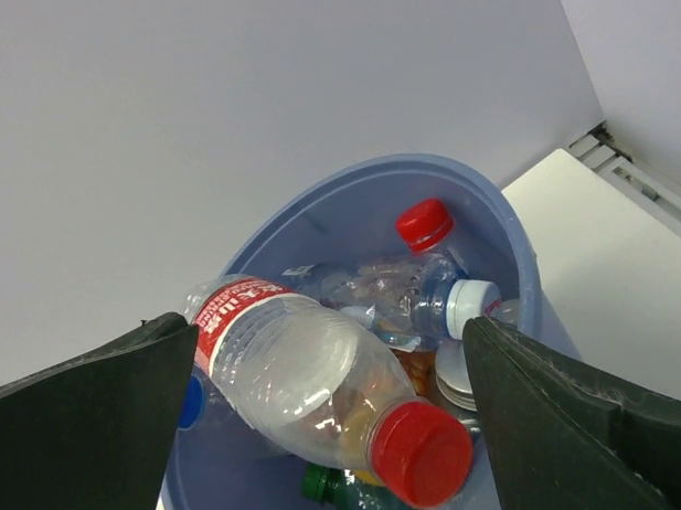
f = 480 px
> fingers to the bin at <341, 213> how far
19.8 centimetres.
